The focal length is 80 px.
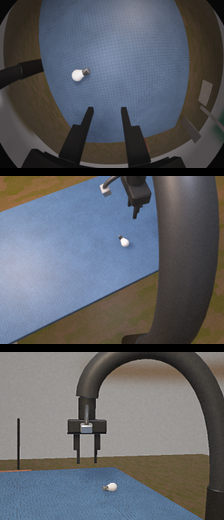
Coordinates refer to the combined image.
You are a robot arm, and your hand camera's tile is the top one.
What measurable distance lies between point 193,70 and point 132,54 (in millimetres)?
1607

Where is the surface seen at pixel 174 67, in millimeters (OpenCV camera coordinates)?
(201, -53, 191)

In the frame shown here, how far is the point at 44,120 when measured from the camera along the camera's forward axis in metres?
1.43

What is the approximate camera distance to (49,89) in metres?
1.08

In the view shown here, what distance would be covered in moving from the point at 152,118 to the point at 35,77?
1.82m

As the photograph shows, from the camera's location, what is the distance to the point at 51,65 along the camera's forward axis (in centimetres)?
20.1

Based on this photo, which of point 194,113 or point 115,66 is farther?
point 194,113

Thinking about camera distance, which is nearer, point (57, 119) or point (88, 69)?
point (88, 69)

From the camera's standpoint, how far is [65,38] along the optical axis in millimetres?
173

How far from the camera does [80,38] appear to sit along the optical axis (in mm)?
175

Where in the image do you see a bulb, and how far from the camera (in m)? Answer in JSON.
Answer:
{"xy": [80, 74], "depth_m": 0.183}

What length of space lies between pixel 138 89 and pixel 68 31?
267 millimetres

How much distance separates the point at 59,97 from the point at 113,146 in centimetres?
205.2

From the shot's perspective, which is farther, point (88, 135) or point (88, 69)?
point (88, 135)

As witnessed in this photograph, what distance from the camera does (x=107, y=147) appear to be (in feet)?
5.30

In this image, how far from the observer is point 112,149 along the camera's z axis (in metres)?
1.65

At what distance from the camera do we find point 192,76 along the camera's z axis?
35.93 inches

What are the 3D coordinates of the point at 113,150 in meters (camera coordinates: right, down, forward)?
(0.055, 1.918, 1.688)
